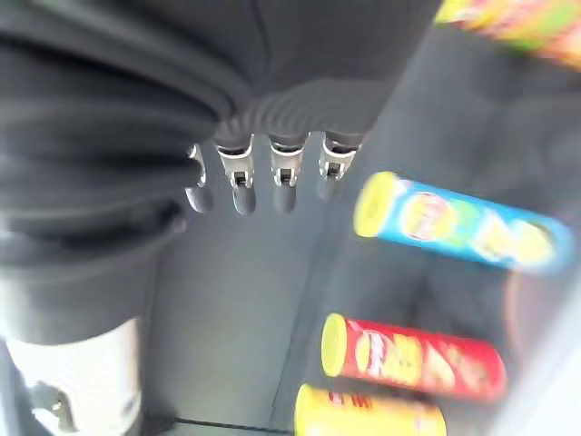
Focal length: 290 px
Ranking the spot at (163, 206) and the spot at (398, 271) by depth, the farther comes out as the spot at (398, 271).
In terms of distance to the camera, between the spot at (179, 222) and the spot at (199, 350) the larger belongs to the spot at (199, 350).
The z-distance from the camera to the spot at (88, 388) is 0.247m.
